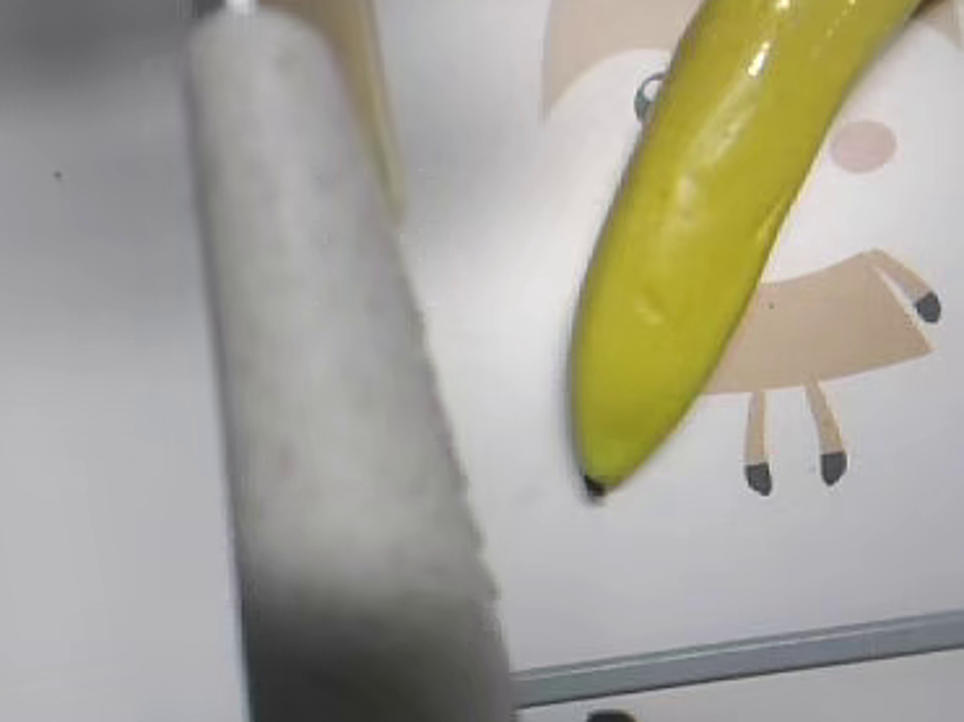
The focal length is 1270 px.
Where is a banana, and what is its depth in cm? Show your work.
Pixel: (775, 48)
Opposite edges: (631, 156), (772, 238)
Size in pixels = sqrt((772 - 631)^2 + (238 - 156)^2) = 163 px
Actual size ≈ 3.2 cm
Depth = focal length * actual size / size in pixels = 1270 * 3.2 / 163 = 24.9 cm
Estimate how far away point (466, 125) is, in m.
0.277
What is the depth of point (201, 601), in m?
0.294
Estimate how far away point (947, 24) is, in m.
0.268
